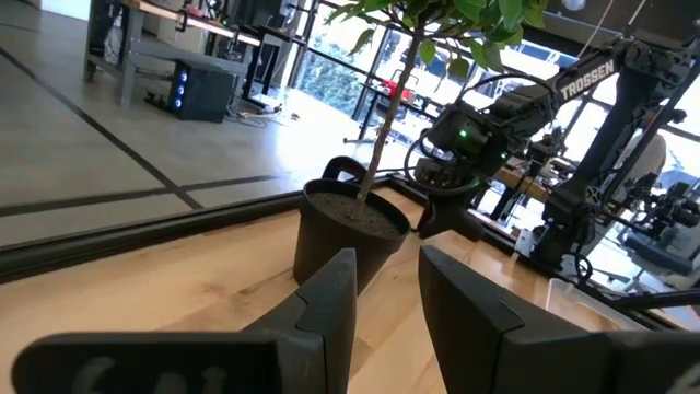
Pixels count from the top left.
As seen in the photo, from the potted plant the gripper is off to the left.
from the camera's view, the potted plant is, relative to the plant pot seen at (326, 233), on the right.
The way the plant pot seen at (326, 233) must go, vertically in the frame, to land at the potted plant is up.
